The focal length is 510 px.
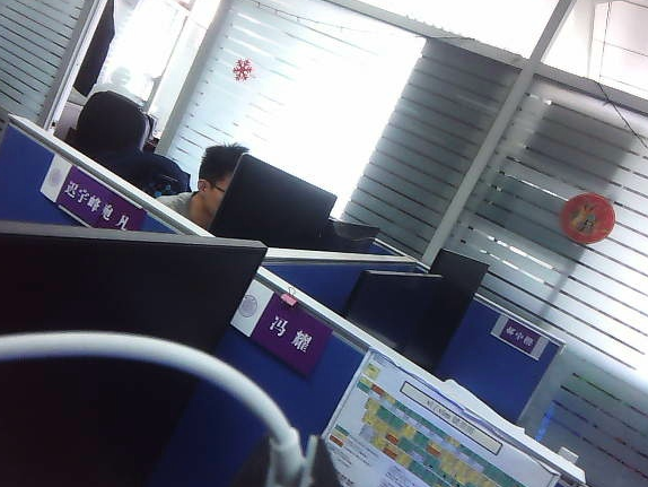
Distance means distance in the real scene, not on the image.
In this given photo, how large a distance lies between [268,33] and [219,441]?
1.886 metres

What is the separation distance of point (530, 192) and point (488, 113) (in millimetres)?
331

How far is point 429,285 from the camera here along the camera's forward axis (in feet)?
4.841

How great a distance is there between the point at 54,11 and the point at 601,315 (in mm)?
2793

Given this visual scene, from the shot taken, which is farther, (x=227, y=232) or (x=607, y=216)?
(x=607, y=216)

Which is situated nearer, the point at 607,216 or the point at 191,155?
the point at 607,216

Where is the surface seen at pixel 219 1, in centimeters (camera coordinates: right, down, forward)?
(-47.5, -110.2, 235.7)

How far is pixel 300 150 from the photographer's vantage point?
2.177 meters

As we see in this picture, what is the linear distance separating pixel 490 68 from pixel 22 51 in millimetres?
2304

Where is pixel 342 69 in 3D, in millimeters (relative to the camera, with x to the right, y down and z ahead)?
(78, -721, 2118)

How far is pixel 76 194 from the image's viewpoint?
0.966 m

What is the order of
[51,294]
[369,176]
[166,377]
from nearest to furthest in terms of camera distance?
[51,294], [166,377], [369,176]

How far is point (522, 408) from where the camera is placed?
5.618ft

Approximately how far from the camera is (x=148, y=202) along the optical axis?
0.900m

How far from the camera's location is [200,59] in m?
2.367

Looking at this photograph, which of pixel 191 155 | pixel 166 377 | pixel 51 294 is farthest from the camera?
pixel 191 155

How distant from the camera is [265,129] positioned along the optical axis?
224.9 centimetres

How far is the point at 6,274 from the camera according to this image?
0.335m

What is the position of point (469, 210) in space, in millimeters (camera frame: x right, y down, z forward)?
(539, -122, 1883)

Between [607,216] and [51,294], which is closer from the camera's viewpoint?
[51,294]

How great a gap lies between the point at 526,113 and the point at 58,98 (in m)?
2.183

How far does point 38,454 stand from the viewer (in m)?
0.449

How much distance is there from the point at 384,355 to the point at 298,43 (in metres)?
1.792
